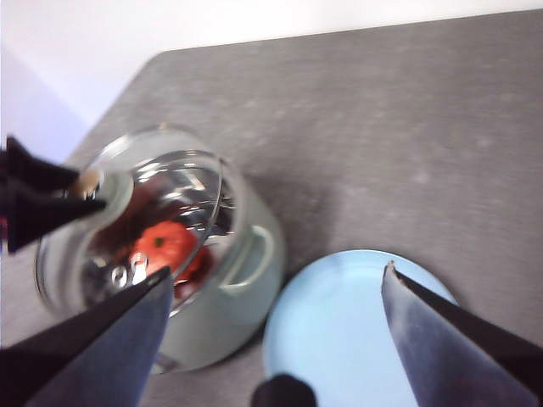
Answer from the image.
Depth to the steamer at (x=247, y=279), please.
Depth: 0.350 meters.

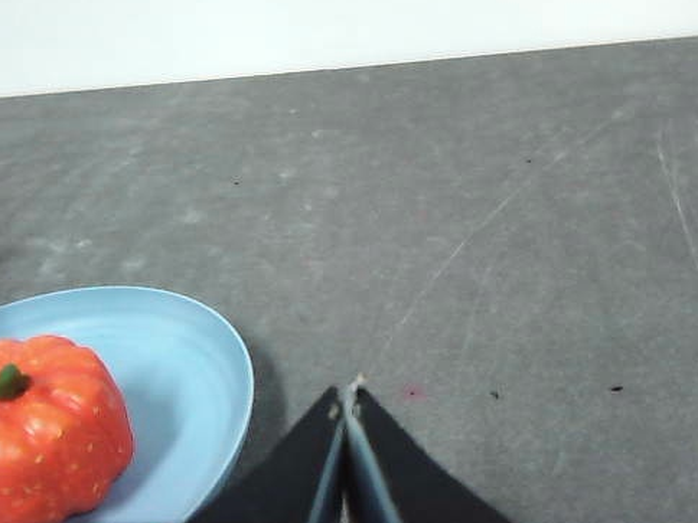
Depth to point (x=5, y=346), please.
Depth: 0.261 meters.

